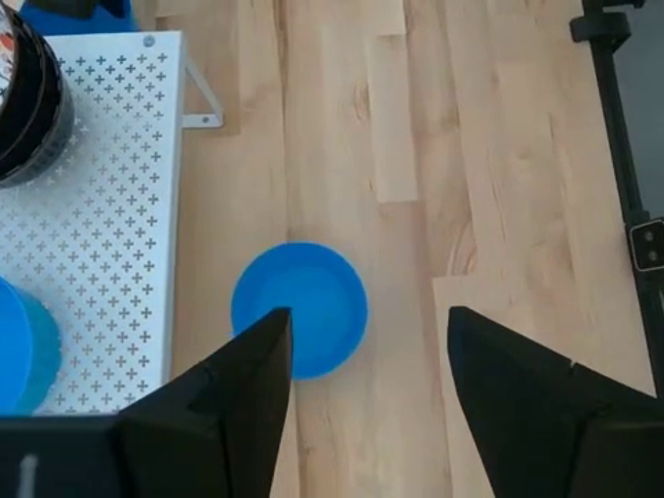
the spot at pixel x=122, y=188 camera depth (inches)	12.8
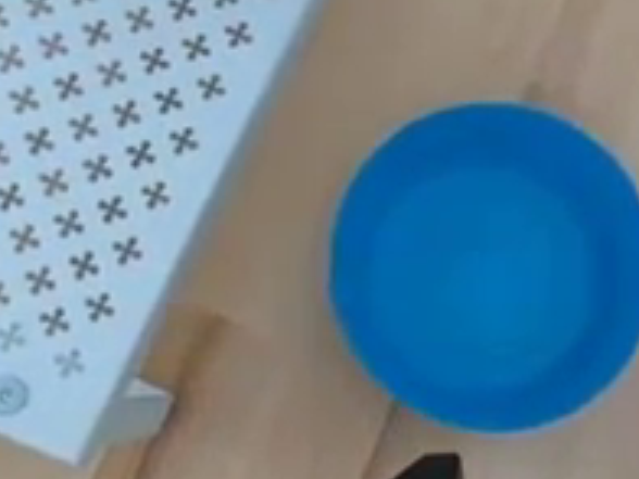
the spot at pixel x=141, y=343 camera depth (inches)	11.4
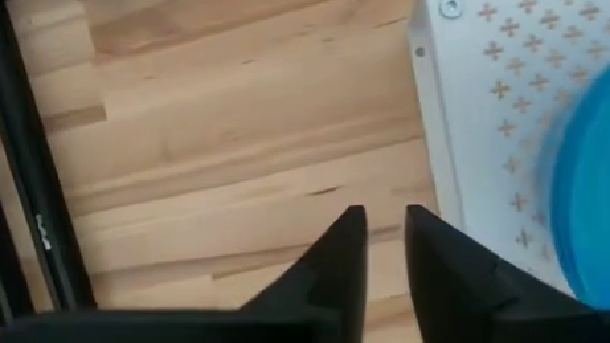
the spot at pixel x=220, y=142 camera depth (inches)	13.2
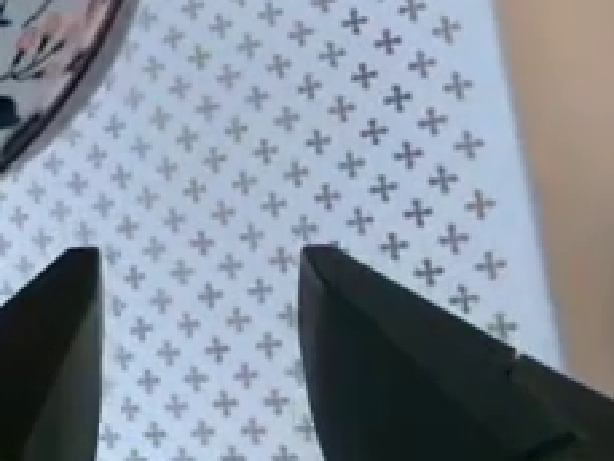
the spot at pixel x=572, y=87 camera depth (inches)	14.5
